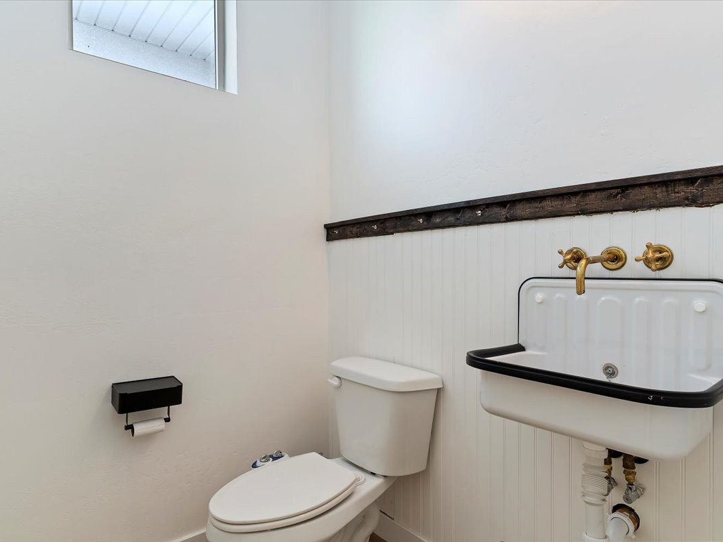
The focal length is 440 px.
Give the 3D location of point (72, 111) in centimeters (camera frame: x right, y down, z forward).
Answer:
(-99, -55, 151)

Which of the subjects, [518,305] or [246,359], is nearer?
[518,305]

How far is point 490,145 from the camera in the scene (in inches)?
57.3

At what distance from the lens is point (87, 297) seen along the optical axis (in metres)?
1.52

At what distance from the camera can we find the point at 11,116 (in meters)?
1.40

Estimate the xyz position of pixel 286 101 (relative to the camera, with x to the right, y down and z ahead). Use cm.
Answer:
(-35, -78, 203)

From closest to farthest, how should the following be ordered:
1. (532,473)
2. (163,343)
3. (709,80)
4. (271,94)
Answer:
(709,80) → (532,473) → (163,343) → (271,94)

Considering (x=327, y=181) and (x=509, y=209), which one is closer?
(x=509, y=209)

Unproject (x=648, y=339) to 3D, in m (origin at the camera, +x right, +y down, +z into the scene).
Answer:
(0.69, 0.16, 1.08)

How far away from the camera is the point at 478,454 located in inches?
57.7

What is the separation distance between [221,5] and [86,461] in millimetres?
1905

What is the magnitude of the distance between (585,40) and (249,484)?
165cm

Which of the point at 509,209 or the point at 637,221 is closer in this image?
the point at 637,221

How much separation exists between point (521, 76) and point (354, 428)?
133cm

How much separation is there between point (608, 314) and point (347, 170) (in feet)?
4.19

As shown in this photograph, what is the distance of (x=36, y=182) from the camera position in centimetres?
144

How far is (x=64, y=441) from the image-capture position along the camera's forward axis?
4.85 ft

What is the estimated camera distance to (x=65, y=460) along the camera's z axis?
4.85 ft

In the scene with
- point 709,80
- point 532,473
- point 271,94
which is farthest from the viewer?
point 271,94

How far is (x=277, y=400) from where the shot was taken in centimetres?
197

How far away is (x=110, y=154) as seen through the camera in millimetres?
1573

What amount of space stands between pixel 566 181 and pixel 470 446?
0.89 m

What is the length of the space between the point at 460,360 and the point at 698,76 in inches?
39.5
